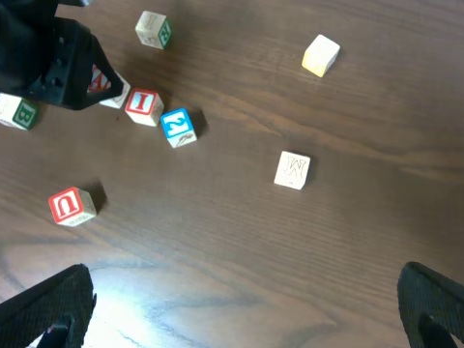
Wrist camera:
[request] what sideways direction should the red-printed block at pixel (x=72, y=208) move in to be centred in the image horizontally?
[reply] Right.
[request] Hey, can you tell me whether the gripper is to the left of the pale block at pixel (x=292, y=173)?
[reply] Yes.
